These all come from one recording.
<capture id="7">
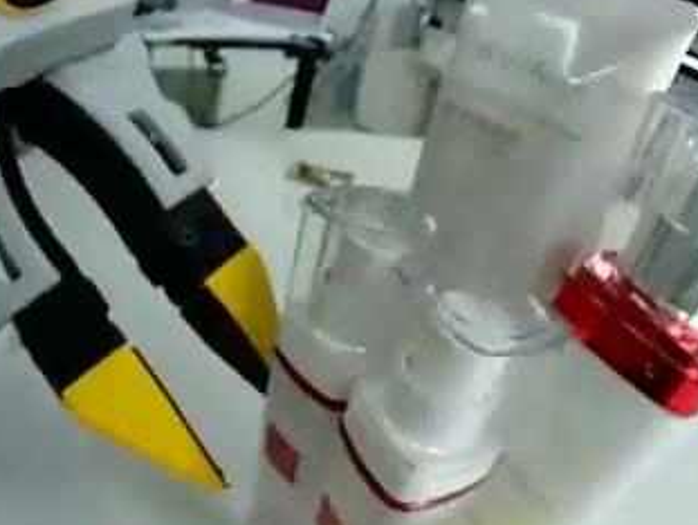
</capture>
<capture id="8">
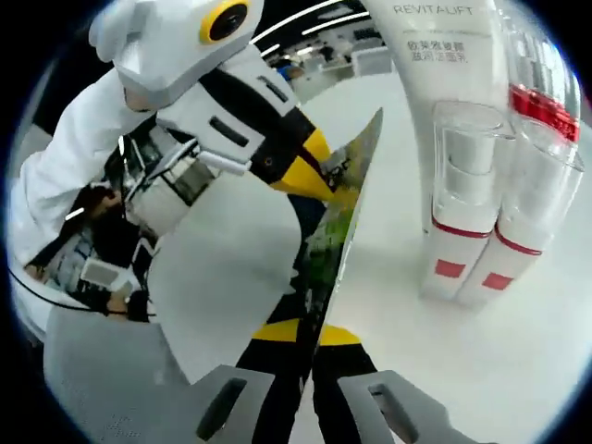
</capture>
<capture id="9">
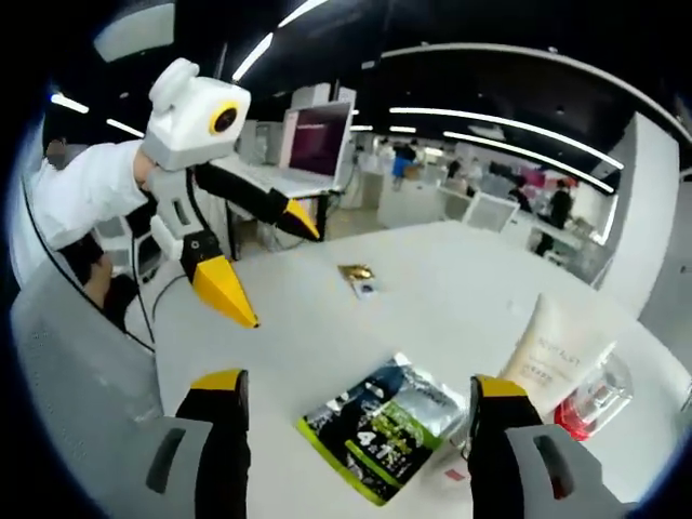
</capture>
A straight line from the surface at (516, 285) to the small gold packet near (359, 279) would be 16.3 inches long.
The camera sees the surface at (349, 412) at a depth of 7.9 inches.
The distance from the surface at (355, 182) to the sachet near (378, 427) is 142.3 inches.
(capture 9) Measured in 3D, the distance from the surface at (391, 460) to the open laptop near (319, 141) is 27.4 inches.
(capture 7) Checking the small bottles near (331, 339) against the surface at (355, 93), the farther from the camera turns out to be the surface at (355, 93).
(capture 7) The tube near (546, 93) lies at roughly 3.6 inches from the camera.
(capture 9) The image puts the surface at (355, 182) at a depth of 135.9 inches.
